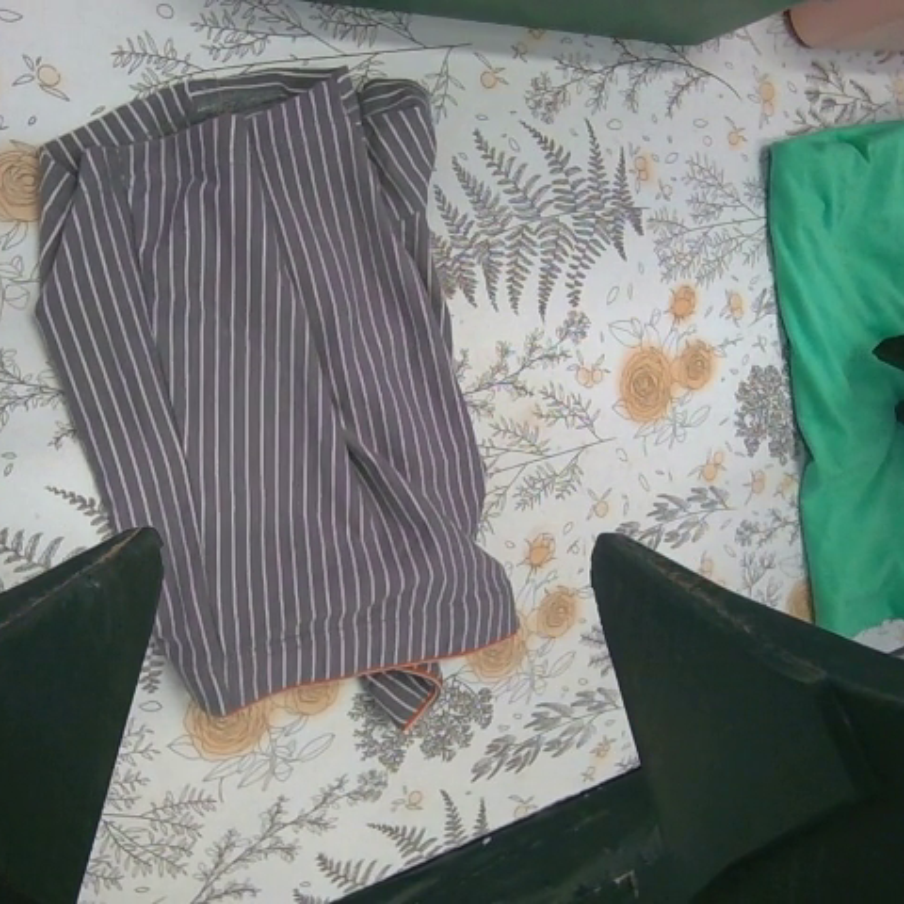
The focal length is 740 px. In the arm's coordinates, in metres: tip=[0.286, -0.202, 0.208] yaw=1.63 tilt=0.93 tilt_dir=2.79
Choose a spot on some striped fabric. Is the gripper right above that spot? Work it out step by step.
Striped fabric: at (243, 319)
Going straight down, the gripper lands at: (179, 481)
Gap right in the picture ≈ 0.026 m
Gap up in the picture ≈ 0.068 m
Picture right, in the arm's axes = (cos(yaw), sin(yaw)) = (cos(1.63), sin(1.63)) = (-0.059, 0.998)
Picture up, in the arm's axes = (-sin(yaw), cos(yaw)) = (-0.998, -0.059)
Move = gap right × picture right + gap up × picture up = 0.026 × (-0.059, 0.998) + 0.068 × (-0.998, -0.059) = (-0.069, 0.022) m
New position = tip + move = (0.286, -0.202) + (-0.069, 0.022) = (0.217, -0.180) m
Length of the move = √((-0.069)² + 0.022²) = 0.072 m
Lined up (within 0.02 m)? 0.072 ≥ 0.02, so no
